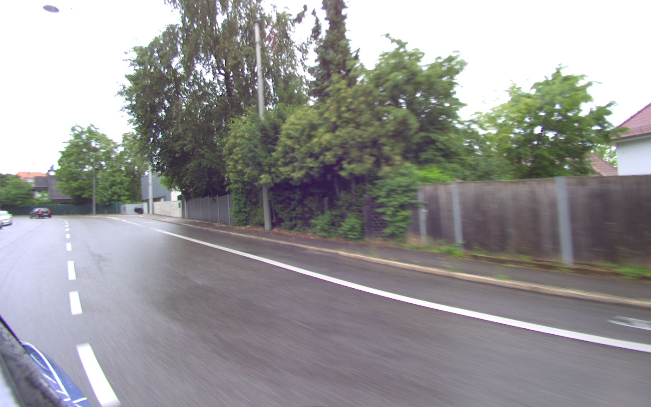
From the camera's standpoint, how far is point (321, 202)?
13.8m

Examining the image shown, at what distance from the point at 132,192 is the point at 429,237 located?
6083cm

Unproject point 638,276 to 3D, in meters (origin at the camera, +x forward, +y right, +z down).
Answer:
(6.09, 5.73, 1.30)

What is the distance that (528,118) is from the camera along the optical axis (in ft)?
49.0

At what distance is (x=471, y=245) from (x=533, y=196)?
1788mm

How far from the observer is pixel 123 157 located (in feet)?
195

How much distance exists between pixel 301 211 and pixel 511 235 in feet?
26.7

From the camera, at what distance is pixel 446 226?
8968mm

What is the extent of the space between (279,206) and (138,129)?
10363 mm

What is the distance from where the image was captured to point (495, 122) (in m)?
13.6

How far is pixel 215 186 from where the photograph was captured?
22107mm

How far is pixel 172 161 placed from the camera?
20125 mm

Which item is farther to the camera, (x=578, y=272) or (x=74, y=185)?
(x=74, y=185)

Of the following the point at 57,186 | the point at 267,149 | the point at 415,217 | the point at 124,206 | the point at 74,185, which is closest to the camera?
the point at 415,217

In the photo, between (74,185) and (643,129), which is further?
(74,185)

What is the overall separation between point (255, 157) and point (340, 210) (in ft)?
14.0

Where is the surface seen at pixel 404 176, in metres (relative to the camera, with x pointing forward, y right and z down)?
(10.26, 2.55, -0.77)

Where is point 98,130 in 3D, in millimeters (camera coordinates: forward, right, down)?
(56697, -37203, -11788)

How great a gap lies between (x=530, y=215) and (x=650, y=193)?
6.45 feet

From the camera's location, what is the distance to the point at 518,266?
7329mm

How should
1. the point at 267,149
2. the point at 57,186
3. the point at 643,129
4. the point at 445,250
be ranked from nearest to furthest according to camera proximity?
the point at 445,250, the point at 267,149, the point at 643,129, the point at 57,186

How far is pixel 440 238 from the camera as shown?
9.14 metres

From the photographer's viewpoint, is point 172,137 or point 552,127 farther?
point 172,137
